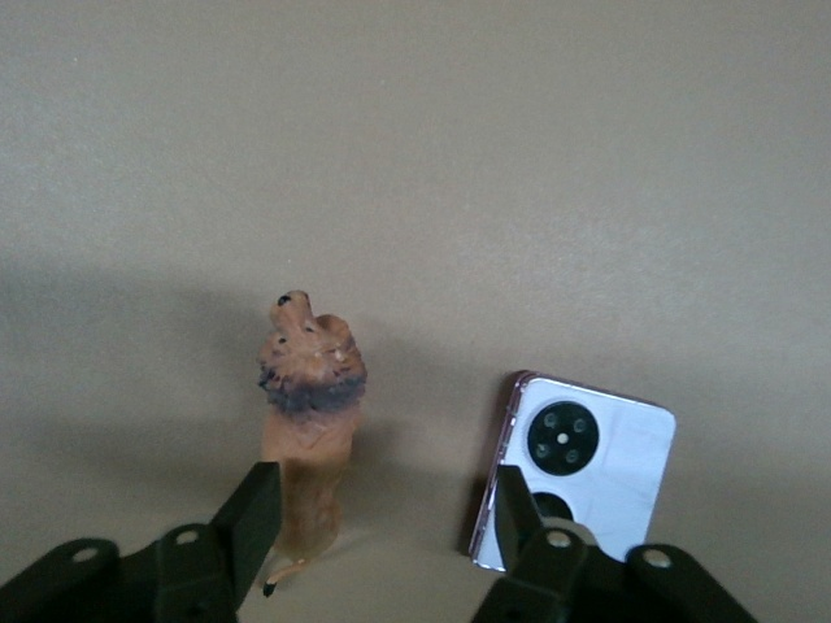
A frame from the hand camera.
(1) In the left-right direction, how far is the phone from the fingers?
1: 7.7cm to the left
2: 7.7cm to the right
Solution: 2
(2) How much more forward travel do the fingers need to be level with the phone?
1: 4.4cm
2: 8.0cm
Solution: 1
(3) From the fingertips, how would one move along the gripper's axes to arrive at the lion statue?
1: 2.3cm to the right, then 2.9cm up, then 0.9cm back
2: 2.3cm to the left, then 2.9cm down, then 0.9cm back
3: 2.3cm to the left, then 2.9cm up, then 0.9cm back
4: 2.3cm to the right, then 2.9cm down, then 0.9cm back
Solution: 3
